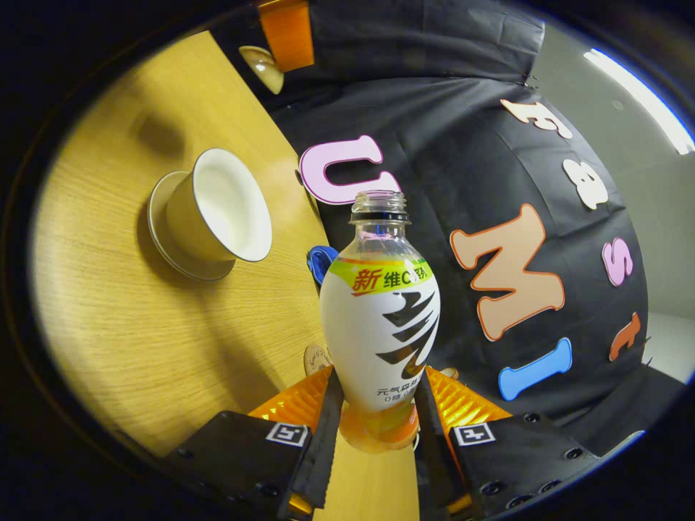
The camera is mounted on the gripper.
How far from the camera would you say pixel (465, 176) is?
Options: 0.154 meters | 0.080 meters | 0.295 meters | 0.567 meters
0.567 meters
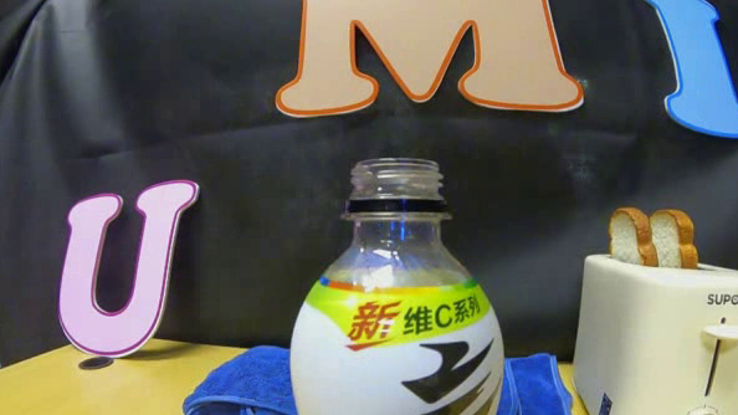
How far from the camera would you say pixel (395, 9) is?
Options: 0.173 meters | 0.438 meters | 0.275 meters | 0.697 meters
0.438 meters
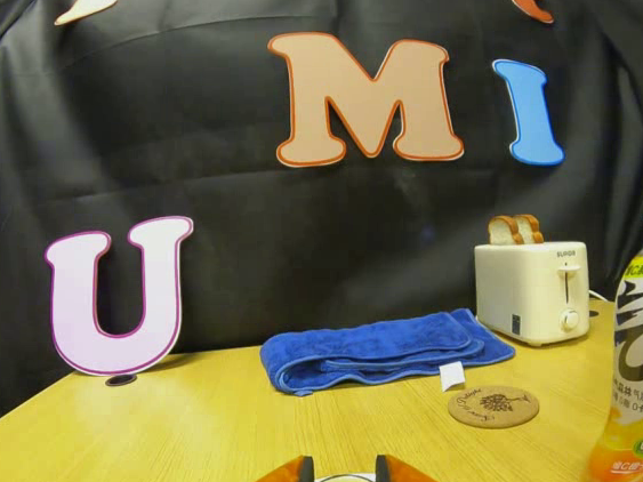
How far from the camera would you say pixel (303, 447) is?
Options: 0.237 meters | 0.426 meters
0.237 meters
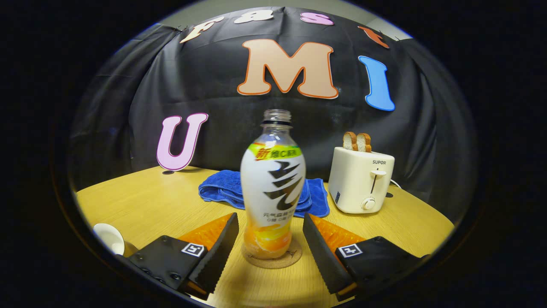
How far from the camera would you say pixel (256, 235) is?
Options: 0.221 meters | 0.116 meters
0.116 meters
